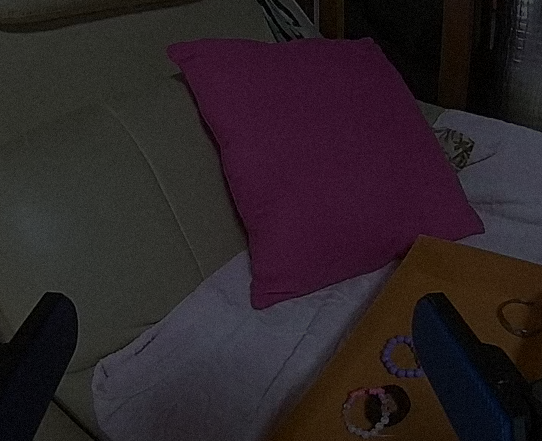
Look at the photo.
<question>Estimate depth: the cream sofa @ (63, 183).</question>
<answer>50 centimetres</answer>
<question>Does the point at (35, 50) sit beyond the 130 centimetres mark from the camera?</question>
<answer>no</answer>
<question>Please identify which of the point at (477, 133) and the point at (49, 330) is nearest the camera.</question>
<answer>the point at (49, 330)</answer>
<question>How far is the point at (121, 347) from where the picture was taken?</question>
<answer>51 centimetres</answer>
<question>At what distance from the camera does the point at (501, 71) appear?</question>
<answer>112 centimetres</answer>
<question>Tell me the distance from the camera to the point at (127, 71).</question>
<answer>64 centimetres</answer>
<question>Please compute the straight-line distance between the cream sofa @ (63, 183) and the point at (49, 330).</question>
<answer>45 centimetres</answer>
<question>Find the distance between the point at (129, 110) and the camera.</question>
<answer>59 centimetres</answer>
